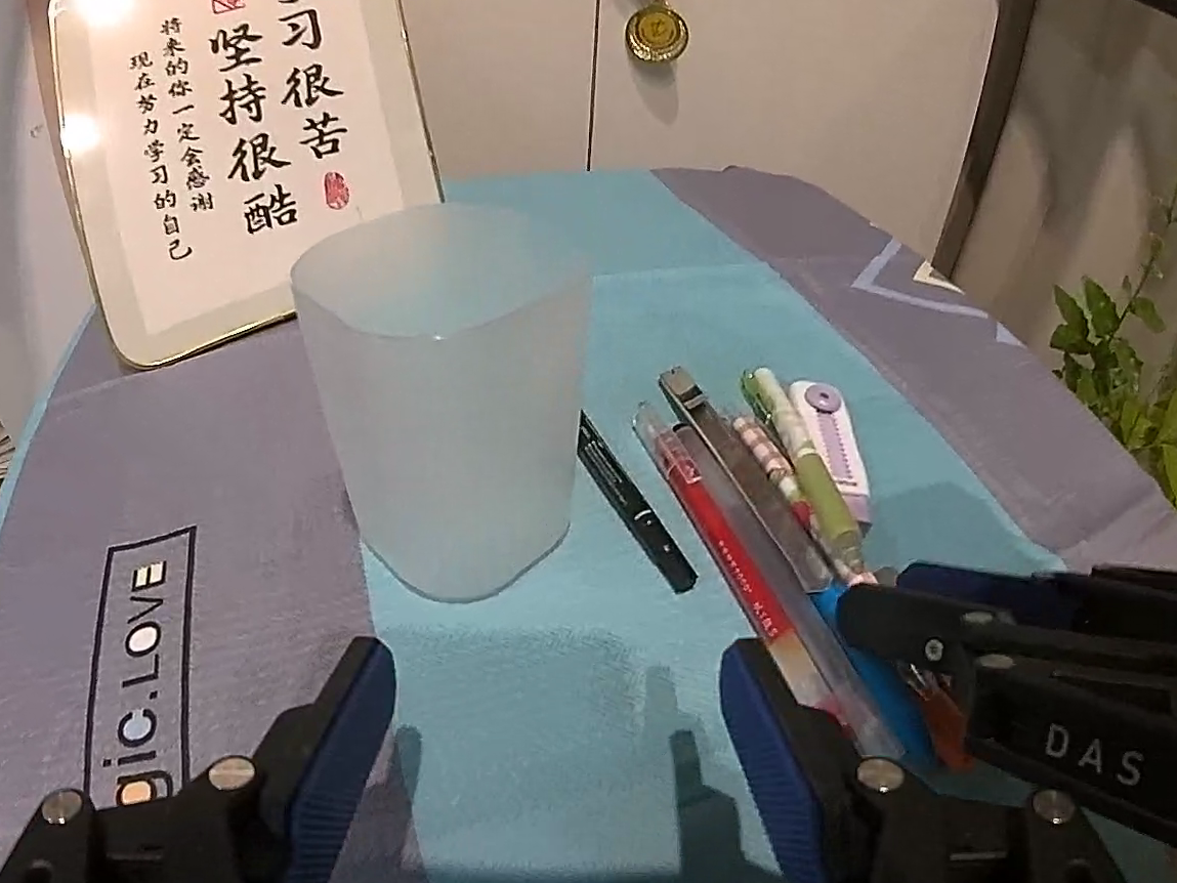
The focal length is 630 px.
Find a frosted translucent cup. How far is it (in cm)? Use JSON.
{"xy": [442, 322], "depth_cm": 12.4}
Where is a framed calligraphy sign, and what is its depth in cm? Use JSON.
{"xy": [237, 82], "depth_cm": 23.8}
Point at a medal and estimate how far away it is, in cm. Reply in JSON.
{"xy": [658, 35], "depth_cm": 49.8}
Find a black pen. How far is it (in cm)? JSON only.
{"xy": [595, 456], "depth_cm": 23.0}
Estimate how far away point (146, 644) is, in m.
0.167
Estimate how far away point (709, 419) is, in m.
0.242
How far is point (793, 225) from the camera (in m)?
0.412
